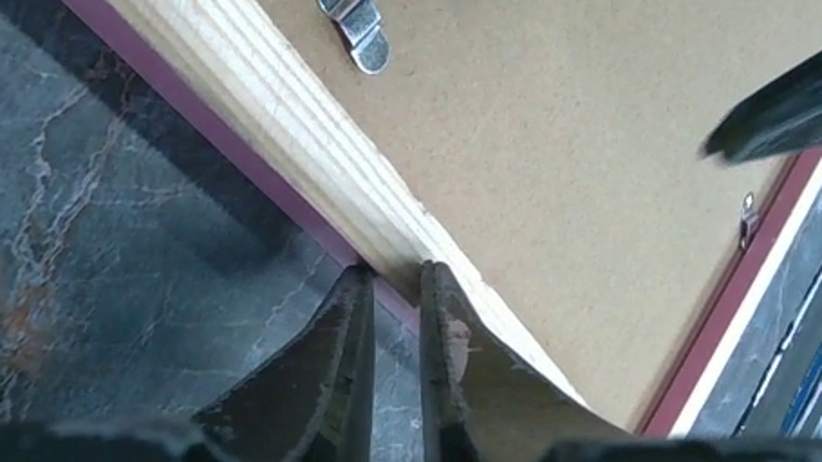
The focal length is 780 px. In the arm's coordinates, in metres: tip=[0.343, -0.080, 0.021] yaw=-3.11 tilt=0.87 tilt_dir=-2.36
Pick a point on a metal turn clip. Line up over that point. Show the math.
Metal turn clip: at (349, 13)
Where the gripper would land: (353, 259)
Gap right in the image: about 0.000 m
Gap up in the image: about 0.049 m
Image right, in the arm's axes = (cos(yaw), sin(yaw)) = (cos(-3.11), sin(-3.11)) = (-1.000, -0.032)
Image up, in the arm's axes = (-sin(yaw), cos(yaw)) = (0.032, -1.000)
Move = gap right * image right + gap up * image up = 0.000 * (-1.000, -0.032) + 0.049 * (0.032, -1.000) = (0.002, -0.049) m
Target = tip + move = (0.343, -0.080) + (0.002, -0.049) = (0.345, -0.129) m
Length of the move = sqrt(0.002^2 + (-0.049)^2) = 0.049 m
Lined up before the move (within 0.02 m)? 0.049 >= 0.02, so no
